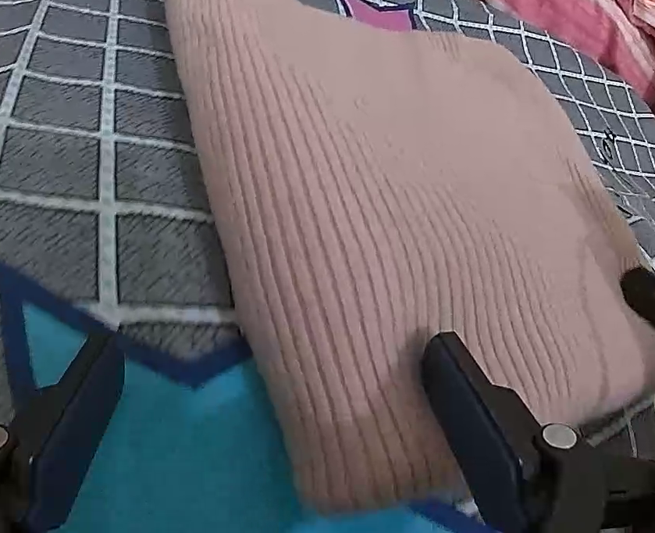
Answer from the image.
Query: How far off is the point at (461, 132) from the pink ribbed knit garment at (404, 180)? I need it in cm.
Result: 6.6 cm
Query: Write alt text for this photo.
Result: A gripper reaches toward a pink ribbed knit item lying on a grey, white and blue patterned cloth.
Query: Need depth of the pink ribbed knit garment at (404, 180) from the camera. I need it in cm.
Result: 16.2 cm
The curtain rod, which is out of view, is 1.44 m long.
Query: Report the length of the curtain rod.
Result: The curtain rod is 1.44 m long.
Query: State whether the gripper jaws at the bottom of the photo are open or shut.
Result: Open, spread apart
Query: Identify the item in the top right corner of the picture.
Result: It is a piece of pink and white patterned fabric.
